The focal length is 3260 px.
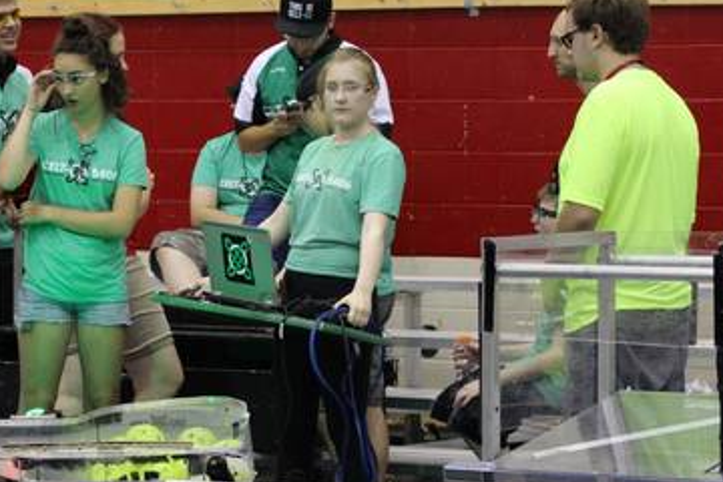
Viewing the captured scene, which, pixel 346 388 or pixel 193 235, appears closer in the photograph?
pixel 346 388

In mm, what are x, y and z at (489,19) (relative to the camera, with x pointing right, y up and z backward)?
(573, 998, -14642)

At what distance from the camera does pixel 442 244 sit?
14895 mm

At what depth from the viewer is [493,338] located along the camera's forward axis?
8.32 m

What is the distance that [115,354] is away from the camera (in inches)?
455

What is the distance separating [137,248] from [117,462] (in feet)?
19.9

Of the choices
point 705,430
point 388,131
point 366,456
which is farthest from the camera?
point 388,131

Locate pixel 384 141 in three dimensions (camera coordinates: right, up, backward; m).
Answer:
(0.08, 0.34, -11.13)

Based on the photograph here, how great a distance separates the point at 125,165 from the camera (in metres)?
11.7

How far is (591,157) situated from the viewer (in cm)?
918

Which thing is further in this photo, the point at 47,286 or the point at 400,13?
the point at 400,13

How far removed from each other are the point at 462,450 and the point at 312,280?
7.64 ft

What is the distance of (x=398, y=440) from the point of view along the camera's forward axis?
14.3 m

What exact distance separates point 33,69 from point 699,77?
3.57 metres

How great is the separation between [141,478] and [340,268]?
1.69m

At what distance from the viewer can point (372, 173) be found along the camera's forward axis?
1096 cm

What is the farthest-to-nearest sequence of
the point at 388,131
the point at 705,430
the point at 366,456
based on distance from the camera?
the point at 388,131
the point at 366,456
the point at 705,430

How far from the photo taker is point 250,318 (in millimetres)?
10770

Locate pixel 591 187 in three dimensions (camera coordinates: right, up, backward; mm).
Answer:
(646, 150, -9165)

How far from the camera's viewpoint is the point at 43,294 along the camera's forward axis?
11551 millimetres

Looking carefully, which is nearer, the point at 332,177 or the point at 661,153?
the point at 661,153

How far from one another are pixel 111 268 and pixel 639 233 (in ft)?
9.46

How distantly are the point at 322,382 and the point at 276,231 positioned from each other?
80cm
